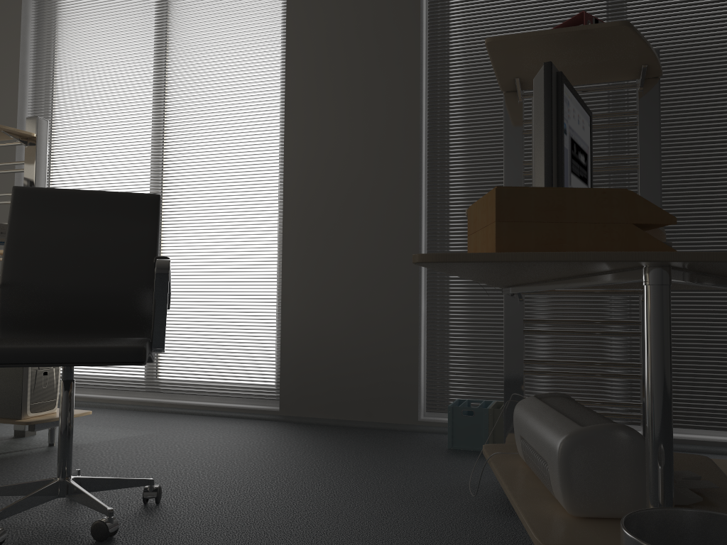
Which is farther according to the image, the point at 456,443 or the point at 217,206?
the point at 217,206

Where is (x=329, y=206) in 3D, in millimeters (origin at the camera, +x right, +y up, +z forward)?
(-192, 366, 3511)

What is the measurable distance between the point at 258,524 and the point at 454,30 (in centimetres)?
270

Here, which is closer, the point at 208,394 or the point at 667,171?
the point at 667,171

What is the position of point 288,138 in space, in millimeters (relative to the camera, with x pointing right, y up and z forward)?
(-430, 768, 3613)

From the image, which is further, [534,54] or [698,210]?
[698,210]

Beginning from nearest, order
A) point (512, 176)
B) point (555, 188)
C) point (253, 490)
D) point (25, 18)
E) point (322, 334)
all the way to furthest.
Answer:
point (555, 188) < point (253, 490) < point (512, 176) < point (322, 334) < point (25, 18)

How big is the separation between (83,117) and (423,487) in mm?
3376

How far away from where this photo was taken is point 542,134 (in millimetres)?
1697

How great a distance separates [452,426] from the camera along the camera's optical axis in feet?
9.44

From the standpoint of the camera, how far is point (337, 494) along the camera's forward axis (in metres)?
2.15

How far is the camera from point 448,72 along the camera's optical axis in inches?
134

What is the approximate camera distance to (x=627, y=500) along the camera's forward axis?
108 centimetres

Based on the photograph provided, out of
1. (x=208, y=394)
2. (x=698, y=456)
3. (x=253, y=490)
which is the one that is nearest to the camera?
(x=698, y=456)

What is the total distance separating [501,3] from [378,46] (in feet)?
2.24

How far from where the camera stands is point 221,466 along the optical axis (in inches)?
99.0

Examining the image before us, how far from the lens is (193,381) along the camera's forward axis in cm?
379

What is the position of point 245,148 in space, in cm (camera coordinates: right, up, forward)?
(-71, 74, 377)

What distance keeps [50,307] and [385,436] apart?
1.72 metres

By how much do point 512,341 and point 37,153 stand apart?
2.44m

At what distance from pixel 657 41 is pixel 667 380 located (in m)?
2.63

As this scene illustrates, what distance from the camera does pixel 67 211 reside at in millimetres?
2171

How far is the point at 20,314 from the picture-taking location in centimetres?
204
